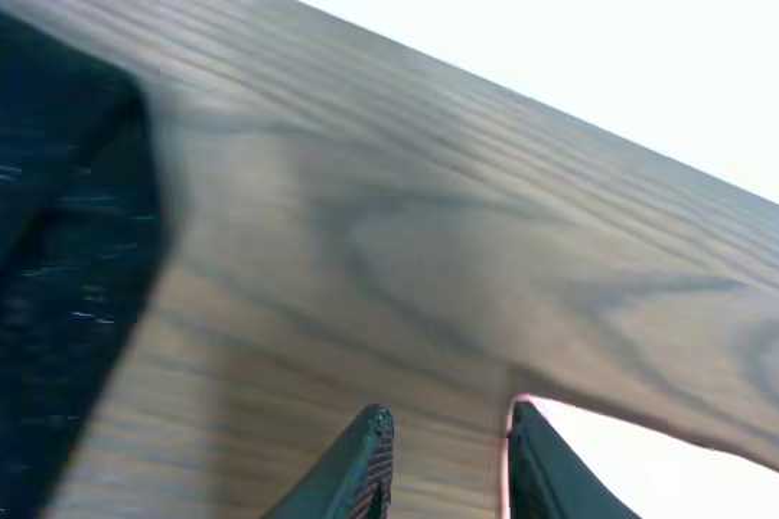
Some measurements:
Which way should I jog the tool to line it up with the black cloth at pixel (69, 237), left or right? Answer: left
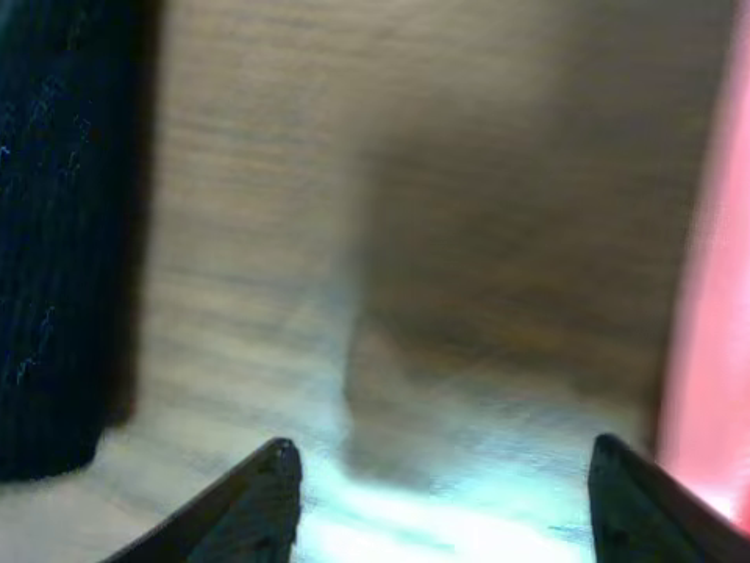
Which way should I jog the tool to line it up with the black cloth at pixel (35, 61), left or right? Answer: left
